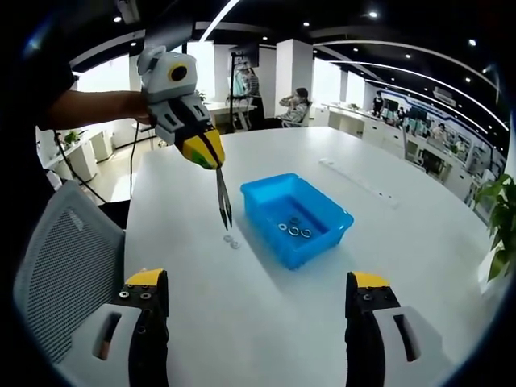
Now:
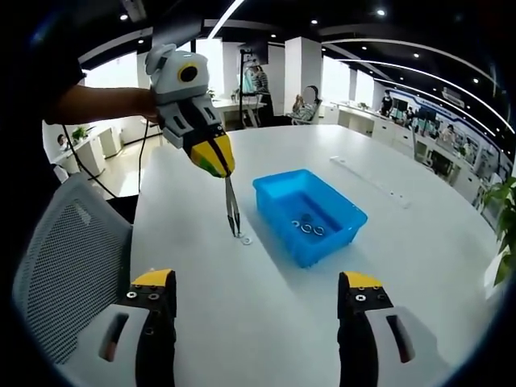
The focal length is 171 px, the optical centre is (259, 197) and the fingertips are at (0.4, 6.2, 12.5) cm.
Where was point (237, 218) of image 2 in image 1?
[229, 212]
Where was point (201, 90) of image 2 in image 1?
[191, 89]
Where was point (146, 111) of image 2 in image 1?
[138, 112]
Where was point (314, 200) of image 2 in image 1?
[301, 203]
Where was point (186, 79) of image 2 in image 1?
[176, 78]
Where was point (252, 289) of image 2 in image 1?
[241, 290]
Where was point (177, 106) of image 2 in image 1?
[168, 105]
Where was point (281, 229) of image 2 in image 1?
[269, 233]
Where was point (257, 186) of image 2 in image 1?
[245, 191]
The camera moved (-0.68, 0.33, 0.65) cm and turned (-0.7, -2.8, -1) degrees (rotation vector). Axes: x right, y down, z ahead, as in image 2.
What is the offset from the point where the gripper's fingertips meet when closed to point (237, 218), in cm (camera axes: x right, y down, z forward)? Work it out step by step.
Match in image 1: (229, 212)
Lens distortion: small
Without the rotation = (229, 212) rotated by (0.7, 2.8, 1) degrees = (237, 209)
Parallax in y = 209 - 218 = -9 px, too small to triangulate
Depth by eye ≈ 23.3 cm
Right of the camera = (x - centre x) * depth / focal length = (237 - 259) * 23.3 / 171 = -3.0 cm
Down from the camera = (y - centre y) * depth / focal length = (218 - 197) * 23.3 / 171 = 2.9 cm
Offset = (right, down, depth) - fingertips = (-3.0, 2.9, 23.3) - (0.4, 6.2, 12.5) = (-3.4, -3.3, 10.8) cm
Between the fingers? no
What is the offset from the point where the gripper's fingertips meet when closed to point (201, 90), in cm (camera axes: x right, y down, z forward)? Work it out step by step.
Match in image 1: (191, 89)
Lens distortion: too large to triangulate
Depth by eye ≈ 18.9 cm
Right of the camera ≈ -7.7 cm
Down from the camera ≈ -14.4 cm
Offset = (right, down, depth) - fingertips = (-7.7, -14.4, 18.9) - (0.4, 6.2, 12.5) = (-8.1, -20.6, 6.4) cm
Between the fingers? no
